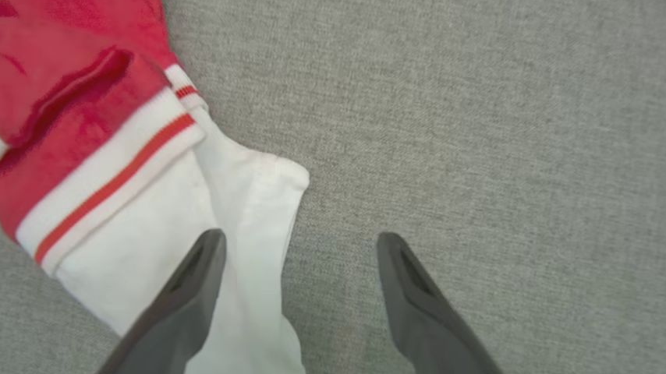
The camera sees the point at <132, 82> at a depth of 4 in.
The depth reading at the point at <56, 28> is 4 in.
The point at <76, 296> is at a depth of 4 in.
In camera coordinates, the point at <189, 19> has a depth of 6 in.
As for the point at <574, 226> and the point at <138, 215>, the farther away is the point at <574, 226>.
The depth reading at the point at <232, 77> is 6 in.
